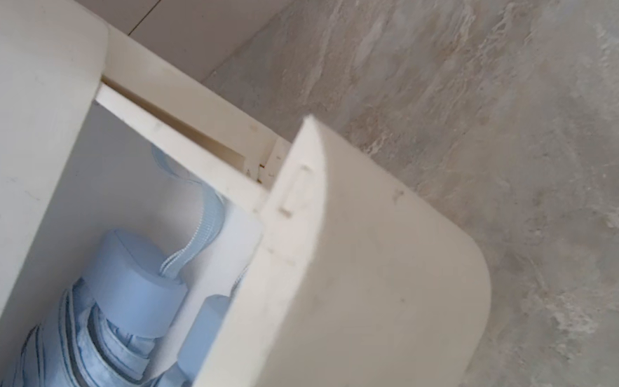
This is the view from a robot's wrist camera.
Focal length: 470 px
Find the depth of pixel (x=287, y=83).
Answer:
364 mm
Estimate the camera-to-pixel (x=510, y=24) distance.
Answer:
242 mm
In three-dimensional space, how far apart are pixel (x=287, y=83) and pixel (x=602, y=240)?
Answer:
247 mm
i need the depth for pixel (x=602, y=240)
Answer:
179 mm
